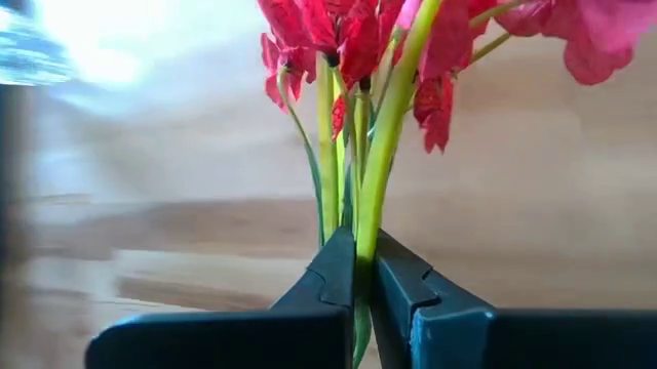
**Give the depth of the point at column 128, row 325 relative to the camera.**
3.5 centimeters

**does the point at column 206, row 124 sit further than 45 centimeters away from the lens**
no

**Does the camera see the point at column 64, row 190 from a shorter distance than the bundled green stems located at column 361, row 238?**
no

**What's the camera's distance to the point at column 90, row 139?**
33.9 centimeters

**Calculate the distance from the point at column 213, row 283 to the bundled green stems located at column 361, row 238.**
20.9 centimeters

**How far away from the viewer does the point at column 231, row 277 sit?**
25.5 centimeters

